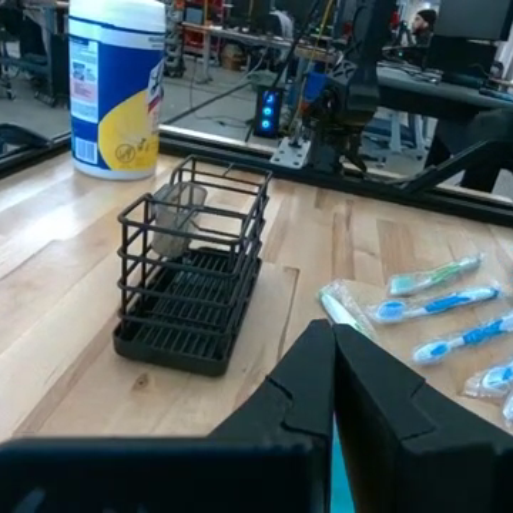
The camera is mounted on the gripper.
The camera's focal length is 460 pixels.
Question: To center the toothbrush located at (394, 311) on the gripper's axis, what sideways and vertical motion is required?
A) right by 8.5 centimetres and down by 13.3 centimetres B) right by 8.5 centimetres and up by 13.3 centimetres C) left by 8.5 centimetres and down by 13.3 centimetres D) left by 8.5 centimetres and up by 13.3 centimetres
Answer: A)

